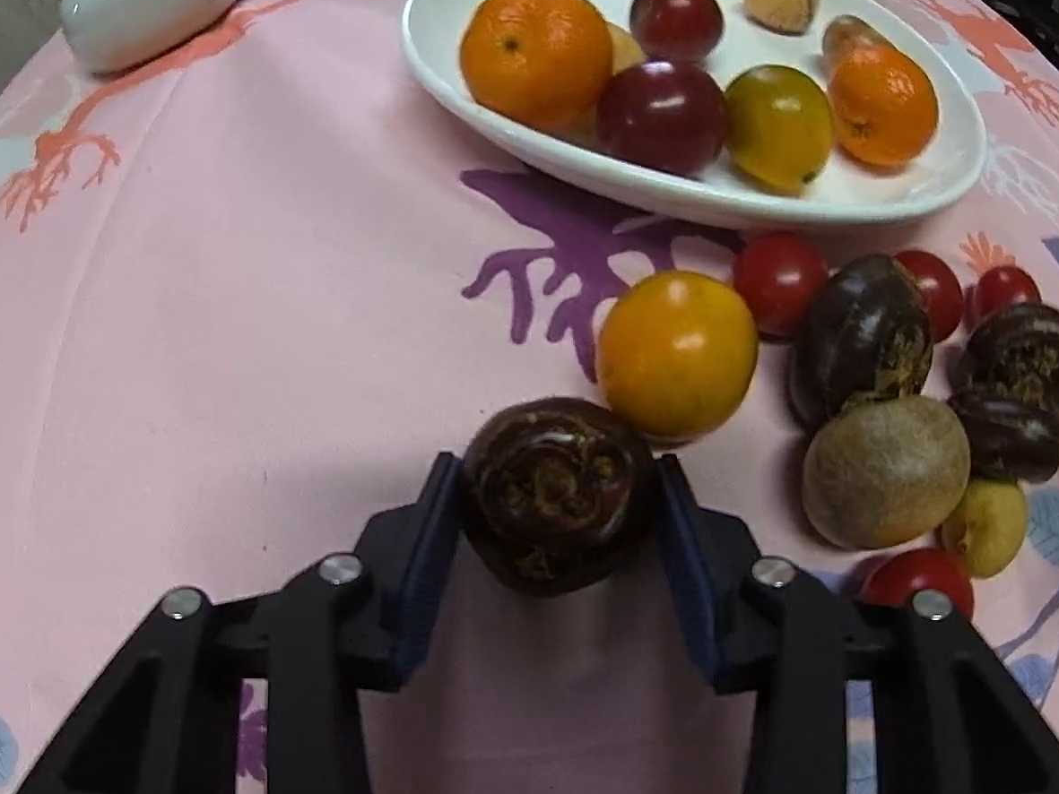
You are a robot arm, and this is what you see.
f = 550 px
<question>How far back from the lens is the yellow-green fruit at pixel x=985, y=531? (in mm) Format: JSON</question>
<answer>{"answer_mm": 98}</answer>
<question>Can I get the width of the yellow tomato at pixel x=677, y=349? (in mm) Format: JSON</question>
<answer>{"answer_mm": 35}</answer>
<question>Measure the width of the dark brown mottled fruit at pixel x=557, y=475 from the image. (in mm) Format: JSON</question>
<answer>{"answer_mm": 38}</answer>
